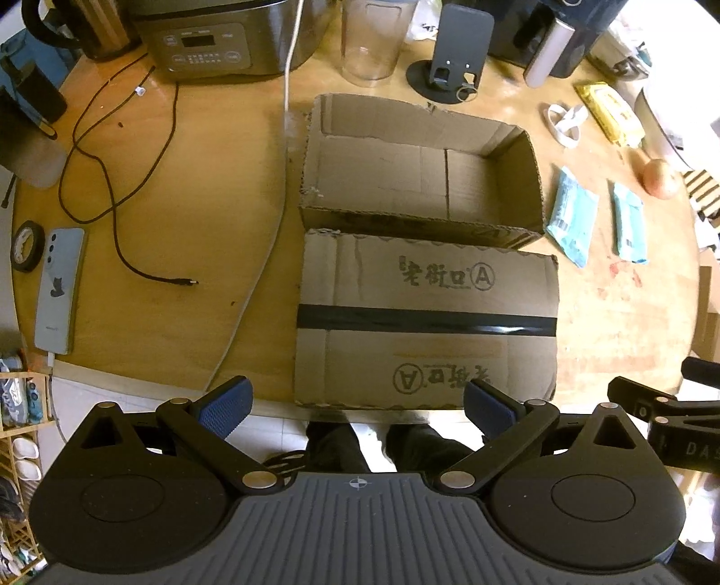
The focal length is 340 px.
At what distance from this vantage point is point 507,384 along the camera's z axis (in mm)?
249

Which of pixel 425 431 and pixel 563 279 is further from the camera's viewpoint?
pixel 425 431

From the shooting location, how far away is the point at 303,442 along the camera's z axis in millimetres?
967

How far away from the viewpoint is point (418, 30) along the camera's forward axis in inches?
14.59

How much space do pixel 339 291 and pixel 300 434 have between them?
0.856 meters

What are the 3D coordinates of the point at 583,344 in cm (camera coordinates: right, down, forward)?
(28.6, 5.2, 35.4)

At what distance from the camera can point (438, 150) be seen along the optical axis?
0.359 meters

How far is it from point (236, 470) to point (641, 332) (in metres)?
0.549

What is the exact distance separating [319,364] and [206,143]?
0.297 m

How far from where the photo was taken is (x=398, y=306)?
0.810 feet

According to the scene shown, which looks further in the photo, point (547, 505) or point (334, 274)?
point (334, 274)

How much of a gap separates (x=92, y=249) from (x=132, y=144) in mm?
147

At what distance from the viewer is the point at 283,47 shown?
0.920ft

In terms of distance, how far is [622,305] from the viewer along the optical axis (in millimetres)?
370

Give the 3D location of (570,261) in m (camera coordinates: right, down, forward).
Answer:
(0.274, -0.054, 0.367)

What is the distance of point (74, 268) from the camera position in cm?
29.1

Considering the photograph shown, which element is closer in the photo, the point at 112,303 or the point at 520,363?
the point at 520,363

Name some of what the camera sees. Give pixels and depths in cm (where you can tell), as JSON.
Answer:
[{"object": "empty open cardboard box", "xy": [423, 180], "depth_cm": 35.2}, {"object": "rice cooker", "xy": [220, 40], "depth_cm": 24.8}, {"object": "phone", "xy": [59, 292]}, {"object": "black cable", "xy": [113, 202]}, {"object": "tape roll", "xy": [26, 245]}]
